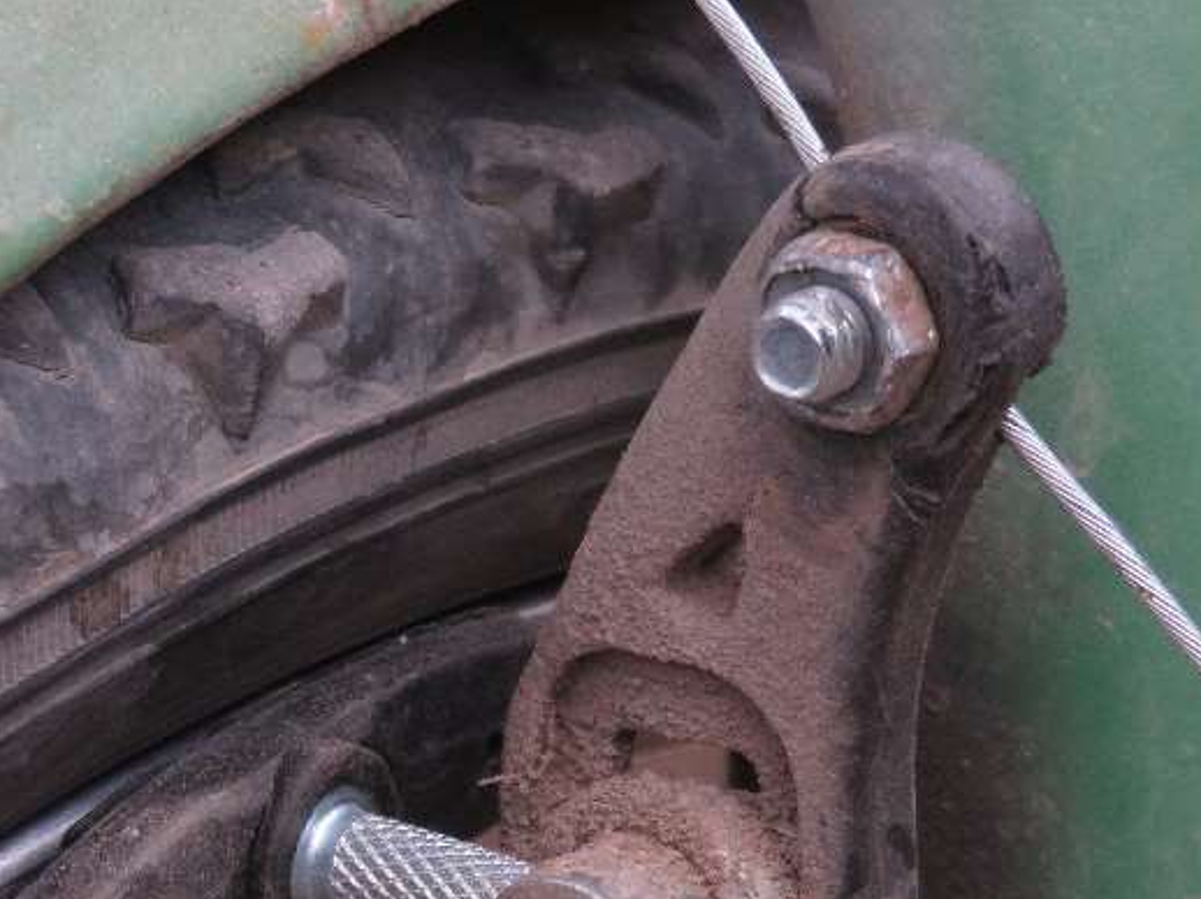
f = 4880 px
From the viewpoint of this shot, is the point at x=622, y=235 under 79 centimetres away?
Yep.
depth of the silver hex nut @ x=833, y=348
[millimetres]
Maybe 269 millimetres.
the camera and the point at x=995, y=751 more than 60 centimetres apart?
Nope.
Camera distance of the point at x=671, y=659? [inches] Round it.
Somewhere near 11 inches.
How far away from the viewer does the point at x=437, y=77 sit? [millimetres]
It's roughly 313 millimetres from the lens.
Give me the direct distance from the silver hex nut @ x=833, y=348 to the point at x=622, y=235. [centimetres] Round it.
approx 5 centimetres
